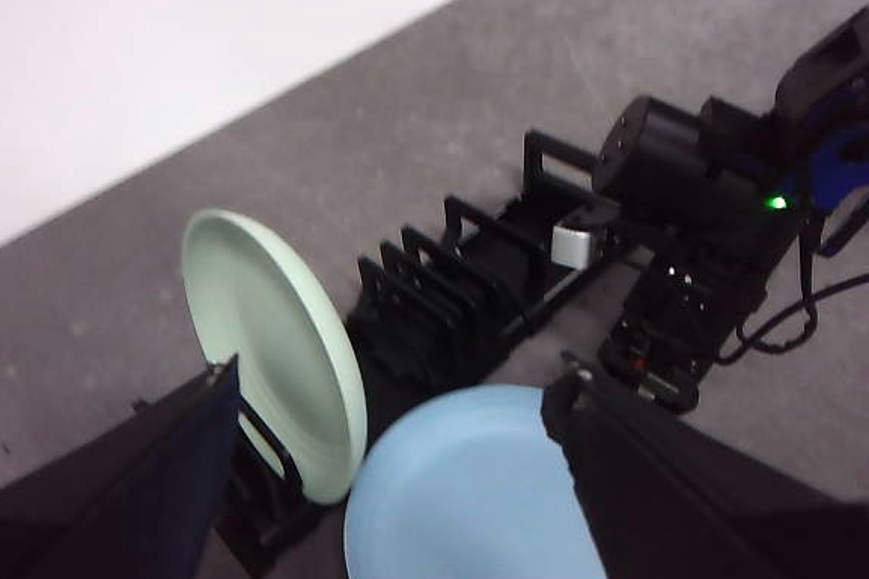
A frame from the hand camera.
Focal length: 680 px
In the wrist camera's image, what's the vertical gap between the blue plate at (470, 502) and the gripper's pointing direction? I need it in centimeters. -> down 25.6 centimeters
I need the approach-axis distance from the fingertips to the green plate at (274, 343). I need it in centimeters. -> roughly 30.6 centimeters
The blue plate at (470, 502): left or right of the hand? -> right
Would the hand remain short of the rack at (493, 278) following a 40 centimeters forward move along its axis? Write 1 for yes and 0 for no. -> 0
For the rack at (493, 278), what's the left/right correction for the gripper? I need it in centimeters. -> right 6.9 centimeters
Is the green plate at (274, 343) right of the gripper or left of it? -> left
